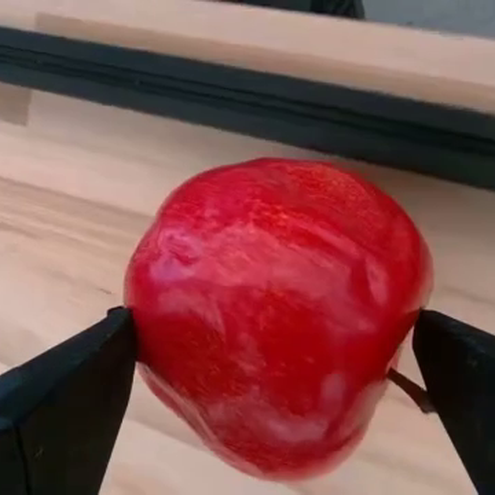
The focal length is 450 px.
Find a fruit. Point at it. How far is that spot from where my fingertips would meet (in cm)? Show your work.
Where the fingertips would meet: at (282, 327), depth ≈ 10.9 cm
Fruit: at (278, 282), depth ≈ 8.7 cm
Forward = object depth - fingertip depth = 8.7 - 10.9 = -2.2 cm
Right of the fingertips ≈ -0.3 cm
Down from the fingertips ≈ -1.2 cm
Distance = sqrt(forward^2 + right^2 + down^2) = sqrt((-2.2)^2 + (-0.3)^2 + (-1.2)^2) = 2.5 cm
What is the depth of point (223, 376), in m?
0.093
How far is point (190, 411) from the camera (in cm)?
10.2
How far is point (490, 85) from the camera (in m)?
0.131
